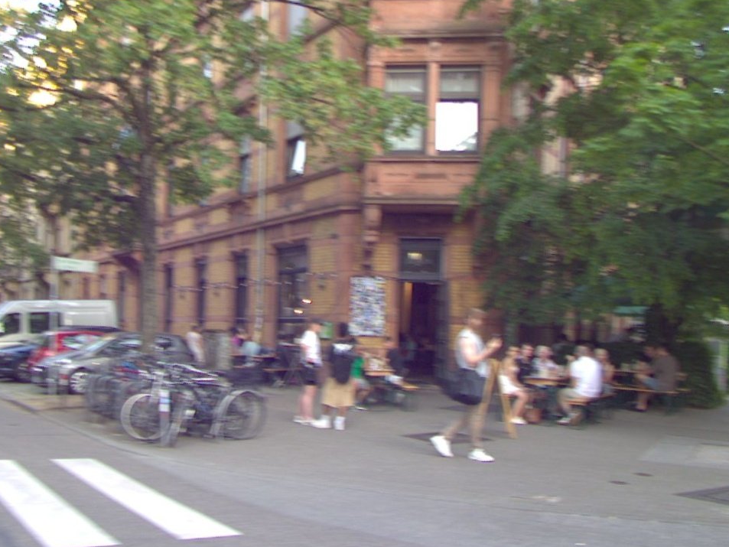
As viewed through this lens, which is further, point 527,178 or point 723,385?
point 723,385

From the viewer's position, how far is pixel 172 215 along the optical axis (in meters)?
27.0

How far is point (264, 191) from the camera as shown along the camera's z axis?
2191 centimetres

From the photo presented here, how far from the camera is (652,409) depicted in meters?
15.7

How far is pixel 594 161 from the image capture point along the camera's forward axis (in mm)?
15771

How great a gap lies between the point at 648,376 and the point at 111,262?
76.8ft

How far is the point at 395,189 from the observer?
1797cm

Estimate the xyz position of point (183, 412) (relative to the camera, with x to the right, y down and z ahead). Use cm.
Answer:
(-252, 186, 1032)

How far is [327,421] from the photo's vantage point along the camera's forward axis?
12.2 meters

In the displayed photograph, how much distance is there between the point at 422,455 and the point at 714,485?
3.00m

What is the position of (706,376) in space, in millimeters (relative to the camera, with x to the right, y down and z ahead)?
(7101, 2152, 17730)

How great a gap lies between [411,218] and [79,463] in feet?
40.0

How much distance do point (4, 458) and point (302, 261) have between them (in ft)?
52.8

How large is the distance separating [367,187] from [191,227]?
980cm

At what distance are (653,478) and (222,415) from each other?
5.30 m

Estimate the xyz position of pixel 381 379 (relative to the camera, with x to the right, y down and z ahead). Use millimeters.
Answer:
(324, 2121, 16106)

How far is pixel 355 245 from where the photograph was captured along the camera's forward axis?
18.9m

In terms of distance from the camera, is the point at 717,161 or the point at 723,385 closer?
the point at 717,161

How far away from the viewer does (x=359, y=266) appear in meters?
18.8

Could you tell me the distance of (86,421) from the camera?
11856mm

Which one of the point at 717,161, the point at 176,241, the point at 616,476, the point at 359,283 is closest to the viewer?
the point at 616,476

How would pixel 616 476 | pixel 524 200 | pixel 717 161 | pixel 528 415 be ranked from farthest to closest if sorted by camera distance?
1. pixel 524 200
2. pixel 528 415
3. pixel 717 161
4. pixel 616 476
